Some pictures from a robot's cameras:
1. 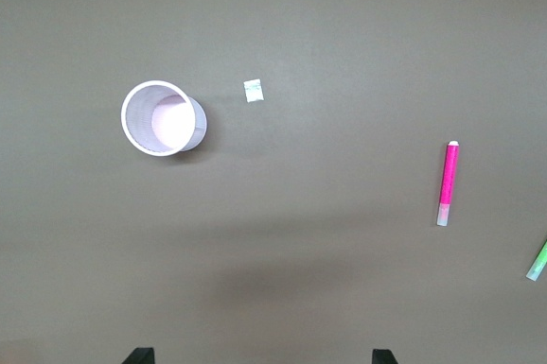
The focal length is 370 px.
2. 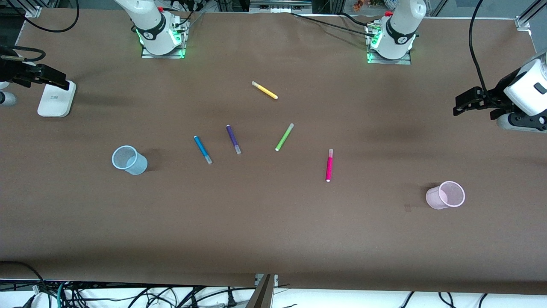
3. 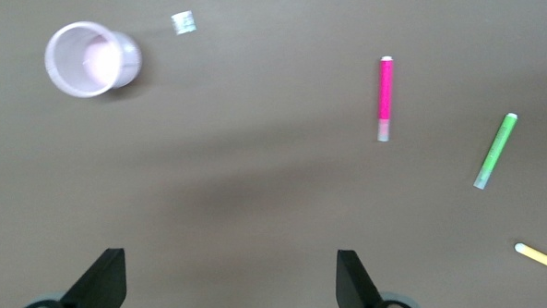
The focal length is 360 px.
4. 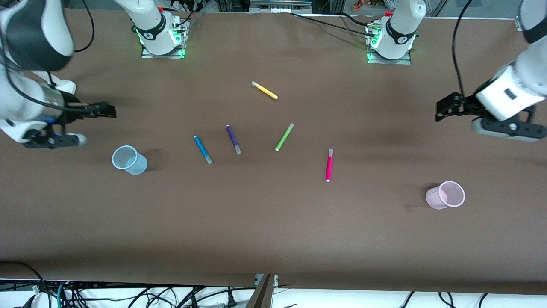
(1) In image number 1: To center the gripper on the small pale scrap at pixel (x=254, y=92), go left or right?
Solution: Left.
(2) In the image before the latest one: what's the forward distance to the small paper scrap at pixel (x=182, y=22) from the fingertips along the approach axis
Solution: Around 15 inches.
